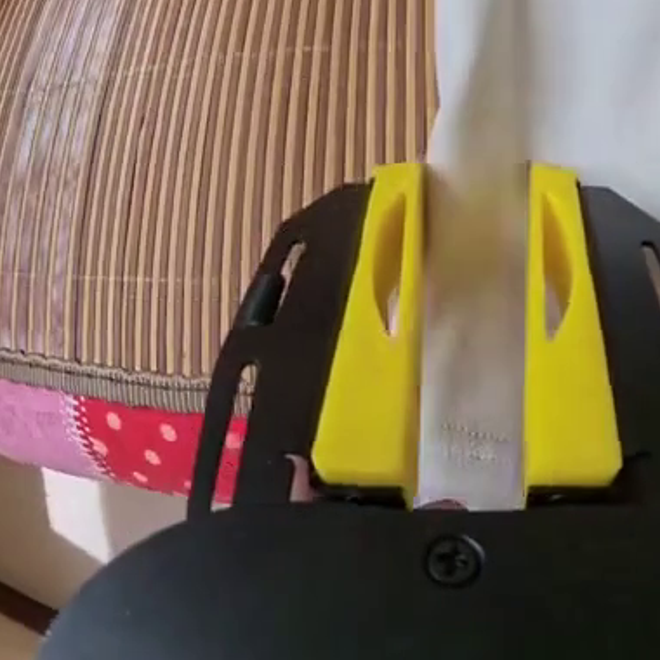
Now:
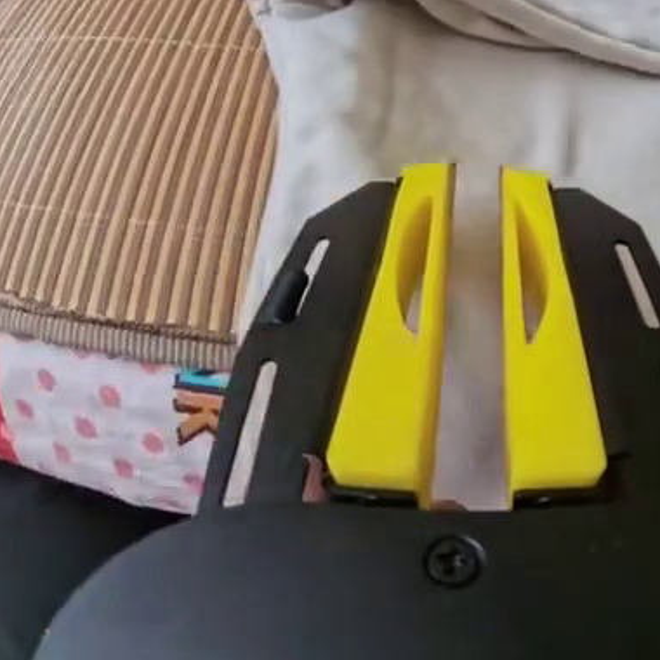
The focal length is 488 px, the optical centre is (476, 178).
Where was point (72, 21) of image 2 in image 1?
[247, 25]
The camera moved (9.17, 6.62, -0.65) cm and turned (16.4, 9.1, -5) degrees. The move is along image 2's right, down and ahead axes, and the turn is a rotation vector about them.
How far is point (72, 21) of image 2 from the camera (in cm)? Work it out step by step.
In image 1: (247, 25)
Lens distortion: too large to triangulate
Depth by eye ≈ 21.7 cm
